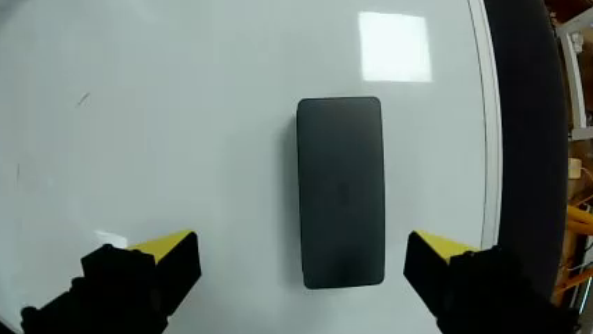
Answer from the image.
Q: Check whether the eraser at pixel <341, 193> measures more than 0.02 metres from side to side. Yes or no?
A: yes
